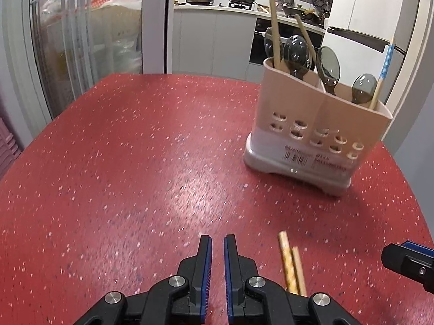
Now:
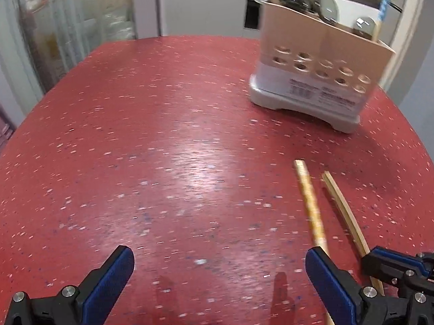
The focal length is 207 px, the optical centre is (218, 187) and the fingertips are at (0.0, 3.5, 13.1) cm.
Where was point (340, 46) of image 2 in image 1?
[336, 115]
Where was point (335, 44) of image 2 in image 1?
[331, 113]
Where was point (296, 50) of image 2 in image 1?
[293, 118]
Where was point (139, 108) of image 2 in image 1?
[137, 161]
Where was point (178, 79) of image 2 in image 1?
[177, 130]
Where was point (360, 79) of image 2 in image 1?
[353, 147]
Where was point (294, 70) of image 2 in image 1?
[289, 137]
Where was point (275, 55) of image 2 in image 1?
[271, 122]
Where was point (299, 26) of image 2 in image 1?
[297, 95]
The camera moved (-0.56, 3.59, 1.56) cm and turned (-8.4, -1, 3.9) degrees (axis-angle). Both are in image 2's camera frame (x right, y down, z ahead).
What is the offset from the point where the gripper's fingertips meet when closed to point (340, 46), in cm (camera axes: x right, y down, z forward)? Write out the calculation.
Match in image 1: (336, 115)
Lens distortion: too large to triangulate
Depth ≈ 14.2 cm
Right of the camera ≈ 12.0 cm
Down from the camera ≈ -13.9 cm
Offset = (right, down, depth) − fingertips = (12.0, -13.9, 14.2) − (0.0, 3.5, 13.1) = (12.0, -17.4, 1.1) cm
Between the fingers? no
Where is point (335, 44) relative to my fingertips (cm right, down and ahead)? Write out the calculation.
Match in image 1: (331, 113)
Lens distortion: too large to triangulate
Depth ≈ 14.2 cm
Right of the camera ≈ 11.4 cm
Down from the camera ≈ -14.1 cm
Offset = (right, down, depth) − fingertips = (11.4, -14.1, 14.2) − (0.0, 3.5, 13.1) = (11.4, -17.6, 1.1) cm
Between the fingers? no
